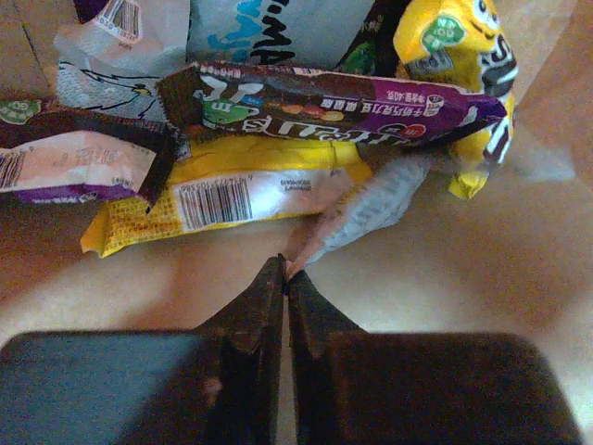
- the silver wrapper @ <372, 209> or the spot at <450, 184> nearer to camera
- the silver wrapper @ <372, 209>
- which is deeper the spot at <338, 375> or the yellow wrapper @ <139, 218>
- the yellow wrapper @ <139, 218>
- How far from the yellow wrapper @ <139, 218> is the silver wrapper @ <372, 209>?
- 9.8cm
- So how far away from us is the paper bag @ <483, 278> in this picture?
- 17.5cm
